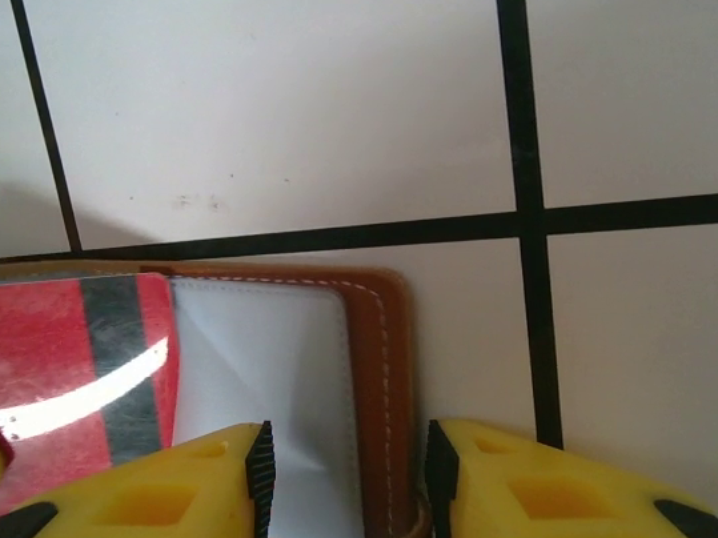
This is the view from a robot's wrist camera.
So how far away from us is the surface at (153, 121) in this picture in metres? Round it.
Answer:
0.10 m
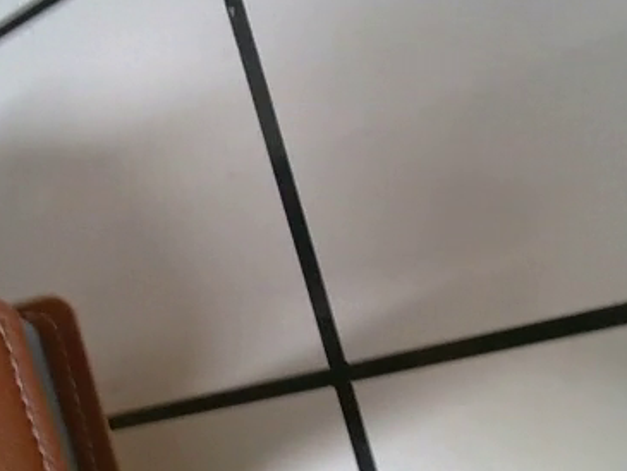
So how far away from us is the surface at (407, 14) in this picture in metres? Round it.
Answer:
0.13 m
